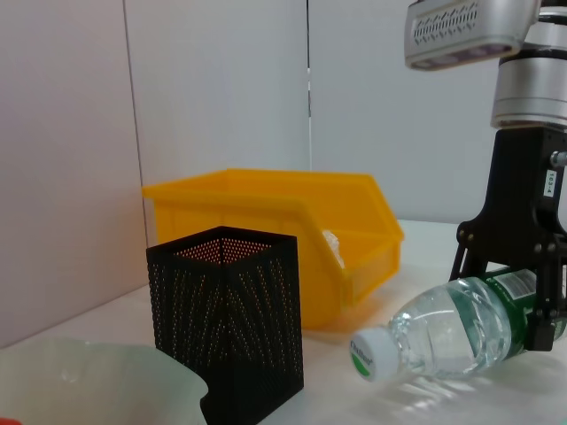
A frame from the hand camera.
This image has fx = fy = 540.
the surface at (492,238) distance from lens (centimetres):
36
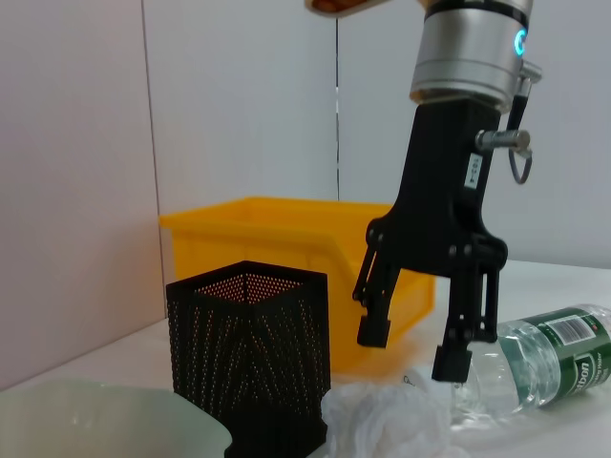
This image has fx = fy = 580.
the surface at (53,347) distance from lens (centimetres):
50
